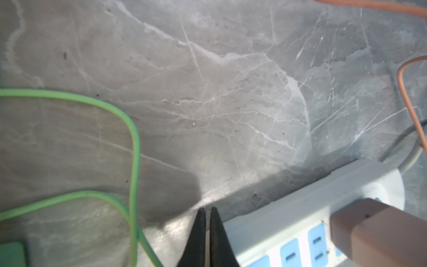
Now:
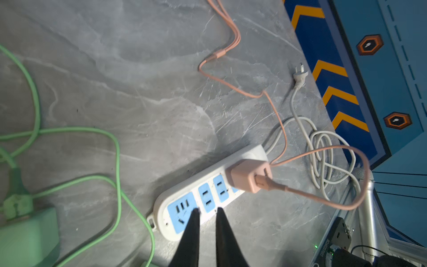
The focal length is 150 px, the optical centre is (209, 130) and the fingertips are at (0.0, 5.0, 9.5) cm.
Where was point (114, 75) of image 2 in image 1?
out of view
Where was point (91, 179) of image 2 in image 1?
[88, 198]
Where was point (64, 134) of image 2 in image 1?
[38, 102]
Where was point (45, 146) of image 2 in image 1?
[2, 125]
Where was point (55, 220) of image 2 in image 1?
[23, 263]
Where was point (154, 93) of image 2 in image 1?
[215, 39]
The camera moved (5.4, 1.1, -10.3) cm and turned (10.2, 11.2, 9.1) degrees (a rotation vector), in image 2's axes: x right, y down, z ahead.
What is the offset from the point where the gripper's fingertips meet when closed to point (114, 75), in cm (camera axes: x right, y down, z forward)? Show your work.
In image 1: out of view, so can't triangulate
Depth ≈ 19.4 cm
Right of the camera ≈ -12.2 cm
Down from the camera ≈ -6.7 cm
From the fingertips = (right, down, depth) - fingertips = (-12.2, -6.7, 19.4) - (0.0, 5.0, 9.5) = (-12.2, -11.7, 9.9) cm
If I closed now, would that point be between the fingertips? no
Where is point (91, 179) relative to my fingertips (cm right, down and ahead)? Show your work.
In image 1: (88, 198)
Lens distortion: small
Corrected for the turn = (88, 198) rotated by (-10.2, -11.2, -9.1) degrees = (27, 284)
Shift in y = 284 - 179 = 105 px
Pixels from centre = 284 - 130 = 154 px
Depth = (focal length × move down - pixels from centre × move ahead) / shift = (150 × 1.1 - 154 × (-10.3)) / 105 = (165 - (-1586.2)) / 105 = 1751.2 / 105 = 16.7 cm
Right of the camera ≈ -13.1 cm
Down from the camera ≈ 5.2 cm
From the fingertips = (right, down, depth) - fingertips = (-13.1, 5.2, 16.7) - (0.0, 5.0, 9.5) = (-13.1, 0.2, 7.2) cm
If I closed now, would that point be between the fingertips? no
